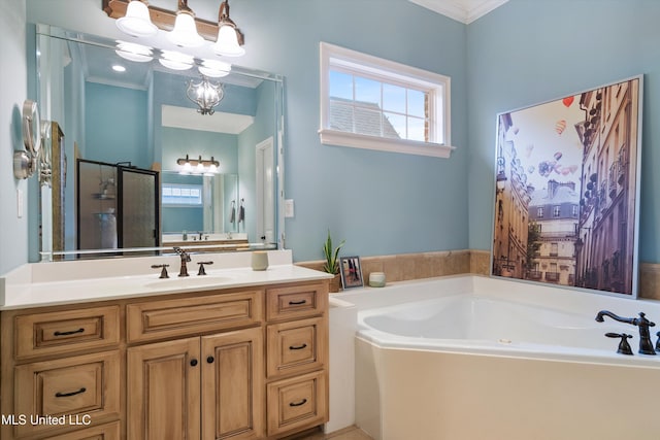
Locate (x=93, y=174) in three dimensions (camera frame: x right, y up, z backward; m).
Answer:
(-1.21, 0.23, -1.80)

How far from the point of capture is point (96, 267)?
5.80 ft

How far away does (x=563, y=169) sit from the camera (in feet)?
8.09

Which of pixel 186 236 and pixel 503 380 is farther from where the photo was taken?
pixel 186 236

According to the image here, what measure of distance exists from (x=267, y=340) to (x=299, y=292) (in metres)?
0.28

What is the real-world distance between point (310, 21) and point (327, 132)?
2.56ft

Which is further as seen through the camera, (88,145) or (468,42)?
(468,42)

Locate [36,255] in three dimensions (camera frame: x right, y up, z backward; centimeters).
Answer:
(-138, -16, -165)

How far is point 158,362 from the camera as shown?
1443 millimetres

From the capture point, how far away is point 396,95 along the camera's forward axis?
295 centimetres

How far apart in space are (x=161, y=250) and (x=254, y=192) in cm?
64

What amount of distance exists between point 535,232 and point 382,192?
46.2 inches

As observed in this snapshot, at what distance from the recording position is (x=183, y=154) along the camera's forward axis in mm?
2031

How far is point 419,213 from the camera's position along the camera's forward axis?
9.71ft

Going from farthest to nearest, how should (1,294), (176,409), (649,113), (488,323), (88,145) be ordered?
1. (488,323)
2. (649,113)
3. (88,145)
4. (176,409)
5. (1,294)

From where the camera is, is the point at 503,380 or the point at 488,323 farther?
the point at 488,323

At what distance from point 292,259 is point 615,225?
203 centimetres

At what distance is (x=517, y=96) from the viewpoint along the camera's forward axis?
2.82 meters

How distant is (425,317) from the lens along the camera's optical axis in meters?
2.54

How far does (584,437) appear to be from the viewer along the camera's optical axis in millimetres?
1393

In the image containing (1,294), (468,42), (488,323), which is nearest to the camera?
(1,294)

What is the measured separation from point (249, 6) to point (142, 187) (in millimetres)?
1304

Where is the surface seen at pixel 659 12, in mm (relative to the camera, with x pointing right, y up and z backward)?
(1945, 1224, -2074)
